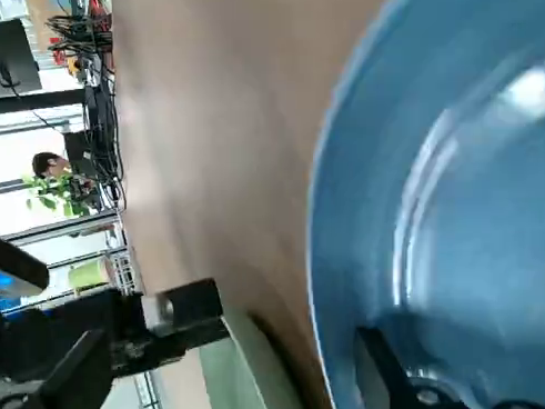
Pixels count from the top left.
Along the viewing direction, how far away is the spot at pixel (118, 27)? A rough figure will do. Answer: 59 centimeters
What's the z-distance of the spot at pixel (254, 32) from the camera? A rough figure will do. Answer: 20 centimeters
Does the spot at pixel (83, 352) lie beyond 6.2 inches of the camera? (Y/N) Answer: N
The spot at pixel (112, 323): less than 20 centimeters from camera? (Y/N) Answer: N
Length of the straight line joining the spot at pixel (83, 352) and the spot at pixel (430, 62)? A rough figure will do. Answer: 12 centimeters
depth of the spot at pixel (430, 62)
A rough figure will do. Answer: 10 centimeters
